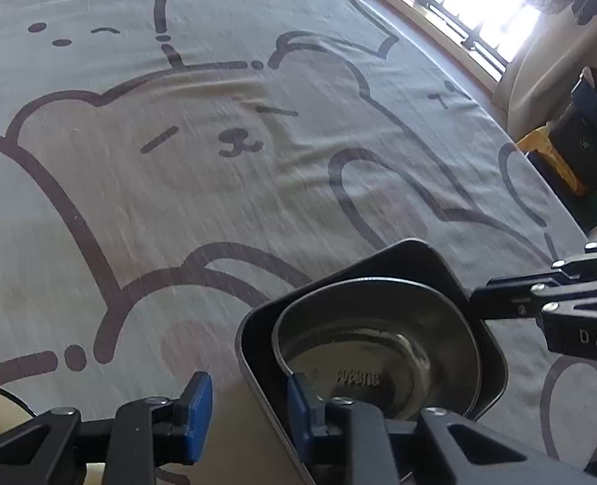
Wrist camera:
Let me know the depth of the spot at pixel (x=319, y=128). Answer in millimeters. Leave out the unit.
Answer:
345
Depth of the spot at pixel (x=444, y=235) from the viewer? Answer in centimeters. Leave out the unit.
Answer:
32.5
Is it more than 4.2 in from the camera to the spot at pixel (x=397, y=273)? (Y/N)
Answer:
Y
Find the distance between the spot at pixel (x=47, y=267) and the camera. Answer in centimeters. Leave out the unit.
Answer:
21.6
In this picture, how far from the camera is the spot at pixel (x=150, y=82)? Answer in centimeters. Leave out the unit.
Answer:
32.0
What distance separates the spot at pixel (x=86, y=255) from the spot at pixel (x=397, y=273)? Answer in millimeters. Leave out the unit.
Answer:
177
